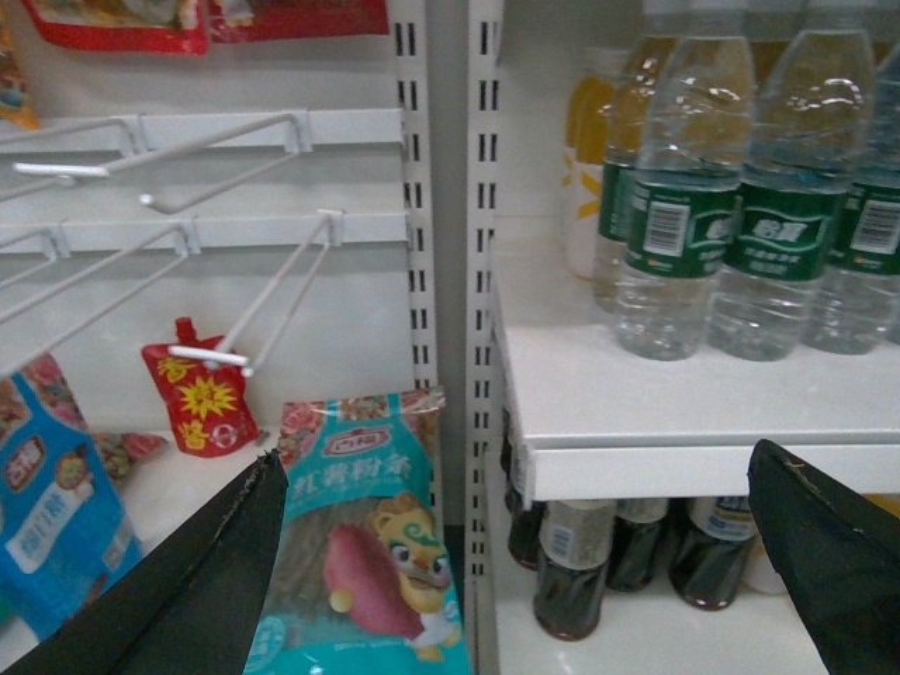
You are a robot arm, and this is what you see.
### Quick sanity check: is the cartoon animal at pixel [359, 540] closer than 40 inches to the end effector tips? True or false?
True

